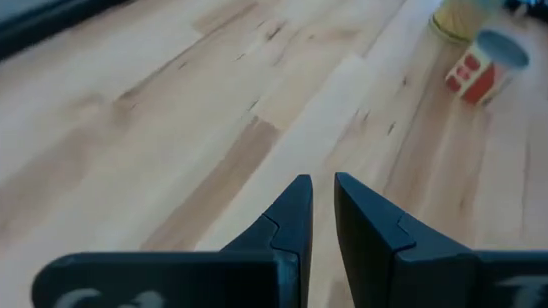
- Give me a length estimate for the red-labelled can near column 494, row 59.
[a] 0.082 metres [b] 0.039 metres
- a
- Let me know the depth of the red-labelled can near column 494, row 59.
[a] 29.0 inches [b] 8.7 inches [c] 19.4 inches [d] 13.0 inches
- d
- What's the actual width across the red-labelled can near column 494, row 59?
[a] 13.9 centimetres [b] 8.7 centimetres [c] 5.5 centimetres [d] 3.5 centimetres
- c
